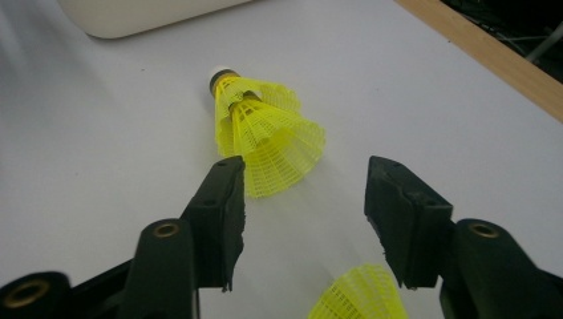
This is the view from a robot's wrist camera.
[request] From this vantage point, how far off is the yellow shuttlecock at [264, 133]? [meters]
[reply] 0.169 m
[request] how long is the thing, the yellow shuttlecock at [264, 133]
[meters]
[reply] 0.099 m
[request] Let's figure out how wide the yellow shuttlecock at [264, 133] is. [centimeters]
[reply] 6.3 cm
